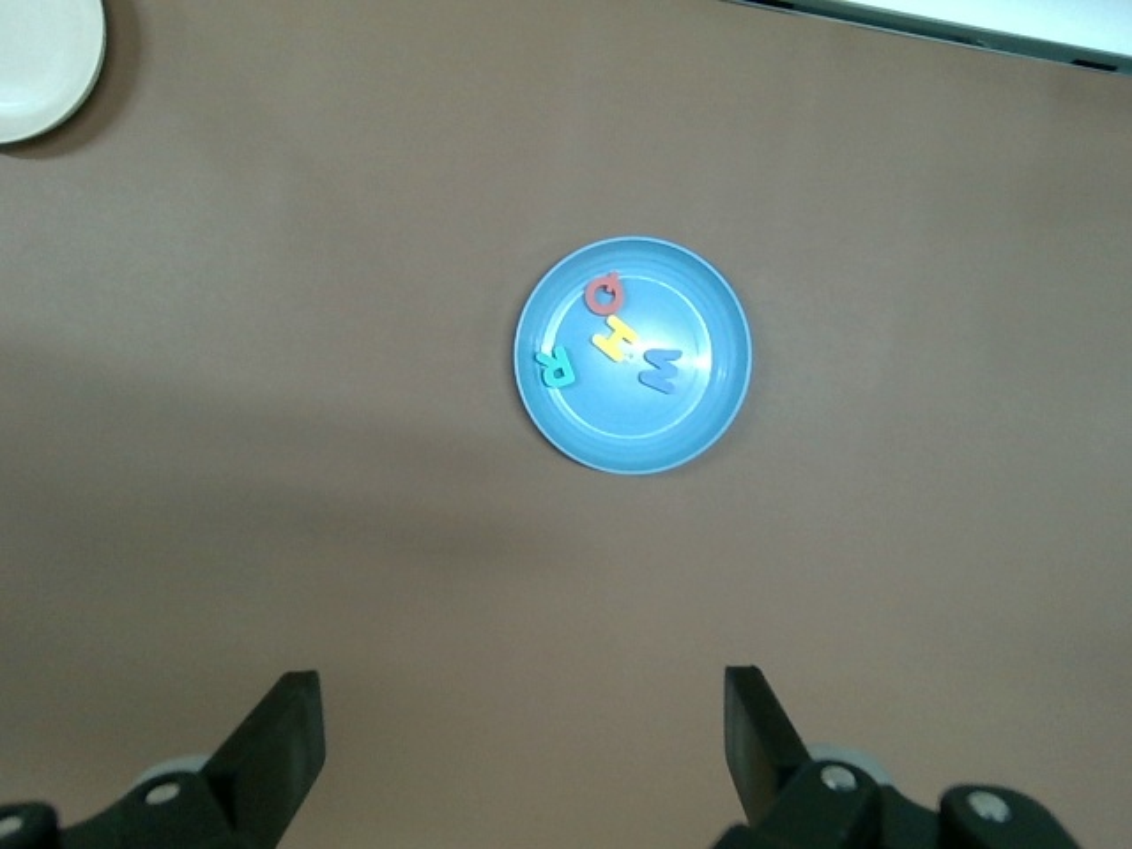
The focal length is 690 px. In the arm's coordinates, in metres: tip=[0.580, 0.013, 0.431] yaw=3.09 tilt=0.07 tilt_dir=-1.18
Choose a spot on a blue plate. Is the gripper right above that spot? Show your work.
Blue plate: pixel (634, 354)
Where the gripper would land: (567, 468)
Error right in the picture ≈ 0.059 m
Error up in the picture ≈ 0.097 m
Picture right, in the arm's axes = (cos(yaw), sin(yaw)) = (cos(3.09), sin(3.09)) = (-0.999, 0.052)
Picture up, in the arm's axes = (-sin(yaw), cos(yaw)) = (-0.052, -0.999)
Move = error right × picture right + error up × picture up = 0.059 × (-0.999, 0.052) + 0.097 × (-0.052, -0.999) = (-0.064, -0.094) m
Goal = tip + move = (0.580, 0.013) + (-0.064, -0.094) = (0.516, -0.081) m
Length of the move = √((-0.064)² + (-0.094)²) = 0.114 m
Lined up (within 0.02 m)? 0.114 ≥ 0.02, so no
